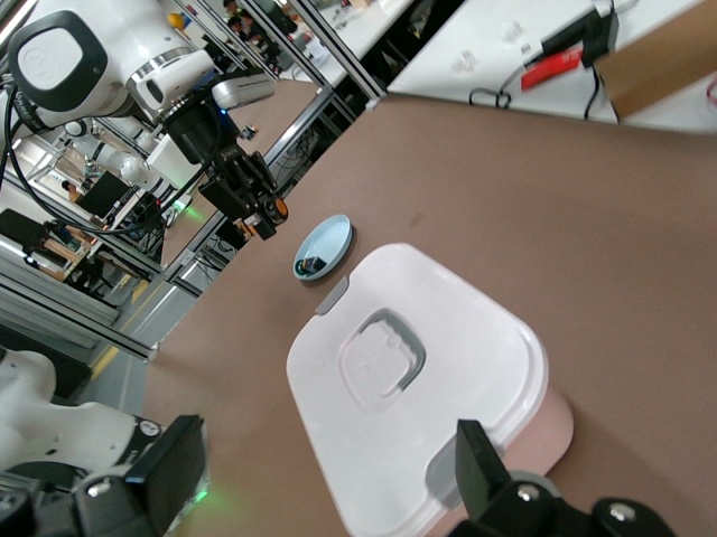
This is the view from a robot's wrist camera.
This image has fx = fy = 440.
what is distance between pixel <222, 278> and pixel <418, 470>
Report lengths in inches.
47.2 in.
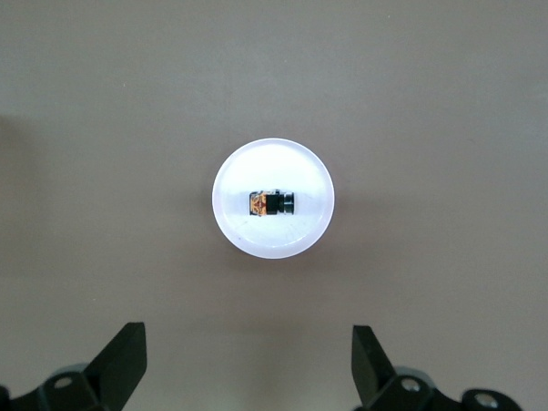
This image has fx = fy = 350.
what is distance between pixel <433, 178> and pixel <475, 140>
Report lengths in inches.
3.3 in.
